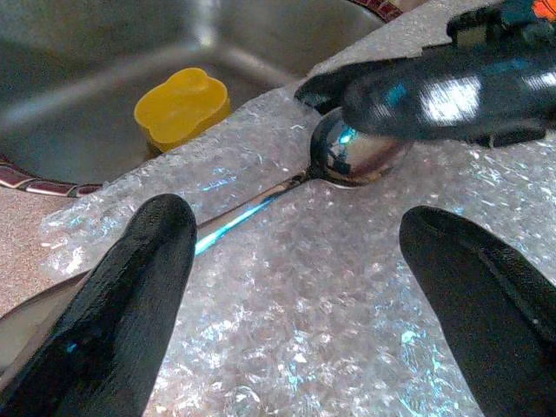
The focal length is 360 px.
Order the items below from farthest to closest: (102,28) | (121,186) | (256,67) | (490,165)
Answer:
(256,67)
(102,28)
(490,165)
(121,186)

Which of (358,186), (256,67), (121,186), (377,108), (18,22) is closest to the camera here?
(377,108)

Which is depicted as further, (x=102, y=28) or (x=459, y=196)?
(x=102, y=28)

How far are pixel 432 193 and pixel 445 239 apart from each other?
97 millimetres

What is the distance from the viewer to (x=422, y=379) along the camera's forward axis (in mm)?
118

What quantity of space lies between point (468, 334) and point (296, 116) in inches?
5.28

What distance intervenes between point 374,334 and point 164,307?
78 mm

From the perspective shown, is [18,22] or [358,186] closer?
[358,186]

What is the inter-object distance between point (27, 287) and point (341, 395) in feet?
0.398

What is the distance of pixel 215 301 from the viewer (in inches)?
4.60

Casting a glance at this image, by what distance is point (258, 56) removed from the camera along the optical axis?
53.4cm

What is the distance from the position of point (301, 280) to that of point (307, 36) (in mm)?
443

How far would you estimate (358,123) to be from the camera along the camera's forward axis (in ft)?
0.373

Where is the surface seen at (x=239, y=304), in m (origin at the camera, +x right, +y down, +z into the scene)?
(-0.015, 0.032, 0.118)

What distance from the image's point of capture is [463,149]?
19.8 centimetres

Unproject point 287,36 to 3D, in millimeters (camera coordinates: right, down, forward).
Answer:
(7, -250, 496)

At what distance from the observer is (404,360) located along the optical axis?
4.74 inches

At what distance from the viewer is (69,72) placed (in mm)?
409

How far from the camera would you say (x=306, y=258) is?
0.137m

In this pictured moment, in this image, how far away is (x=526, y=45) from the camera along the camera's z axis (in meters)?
0.112

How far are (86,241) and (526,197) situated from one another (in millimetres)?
207

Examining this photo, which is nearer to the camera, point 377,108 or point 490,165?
point 377,108

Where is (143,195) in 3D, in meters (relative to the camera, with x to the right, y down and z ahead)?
(-0.053, -0.006, 0.133)
